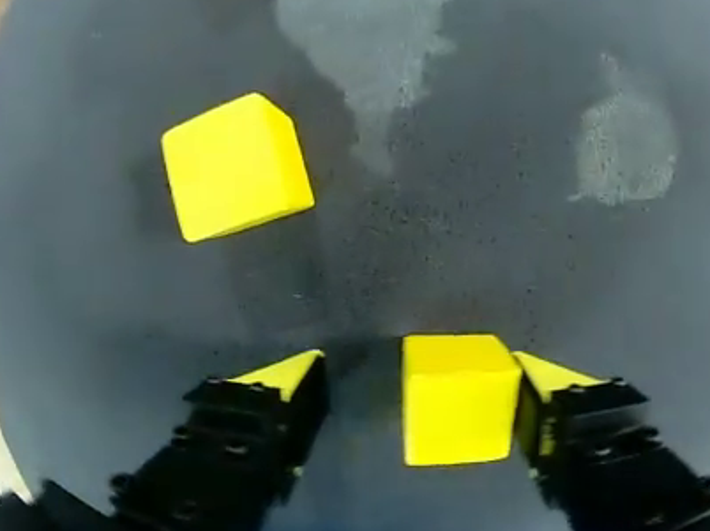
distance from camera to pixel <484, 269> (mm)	112
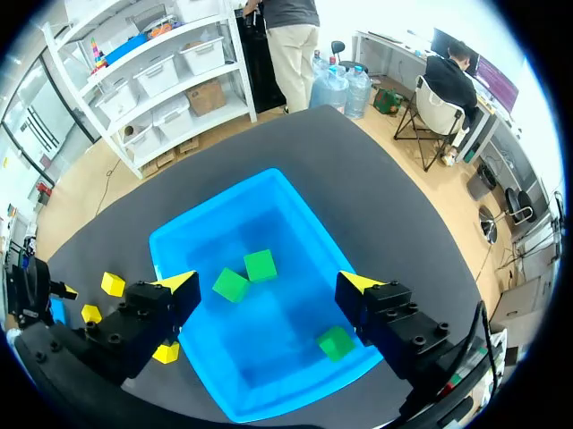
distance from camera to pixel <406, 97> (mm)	1479
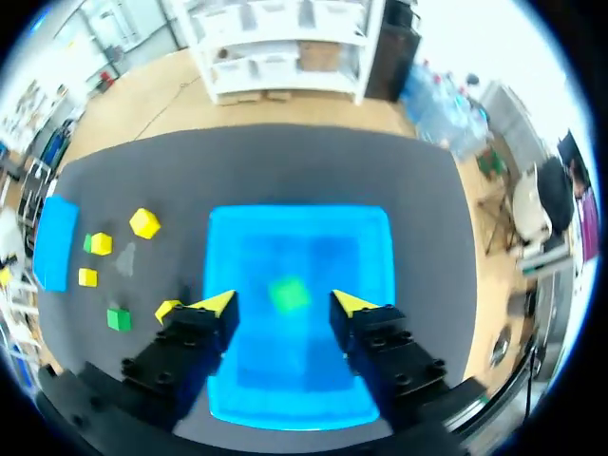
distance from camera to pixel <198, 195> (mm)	275
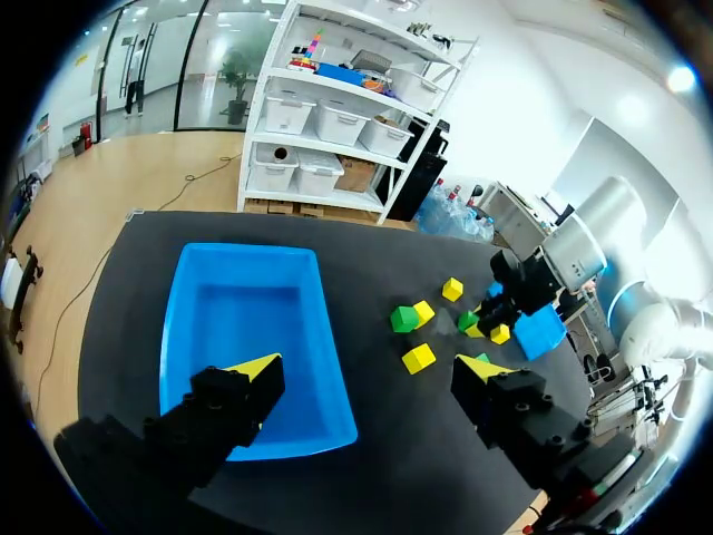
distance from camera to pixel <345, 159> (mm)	1541
